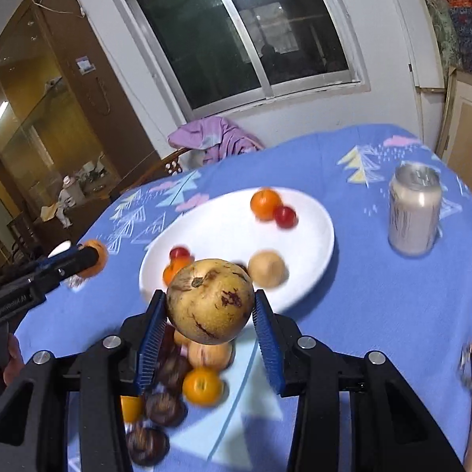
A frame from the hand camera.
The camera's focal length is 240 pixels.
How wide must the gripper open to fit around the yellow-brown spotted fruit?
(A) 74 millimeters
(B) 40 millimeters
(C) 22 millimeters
B
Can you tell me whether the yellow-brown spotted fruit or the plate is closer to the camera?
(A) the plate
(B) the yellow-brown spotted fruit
B
